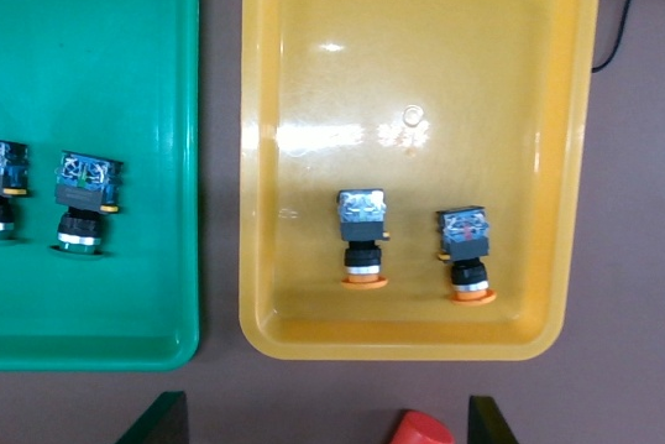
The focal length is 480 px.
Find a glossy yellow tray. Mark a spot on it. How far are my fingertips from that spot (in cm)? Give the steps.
Where the fingertips would meet: pixel (332, 407), depth ≈ 16.4 cm
Glossy yellow tray: pixel (417, 64), depth ≈ 38.2 cm
Forward = object depth - fingertip depth = 38.2 - 16.4 = 21.8 cm
Right of the fingertips ≈ 5.3 cm
Down from the fingertips ≈ -19.4 cm
Distance = √(forward² + right² + down²) = √(21.8² + 5.3² + (-19.4)²) = 29.7 cm
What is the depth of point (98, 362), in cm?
37.1
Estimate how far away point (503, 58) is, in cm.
38.7
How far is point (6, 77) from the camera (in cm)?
35.5
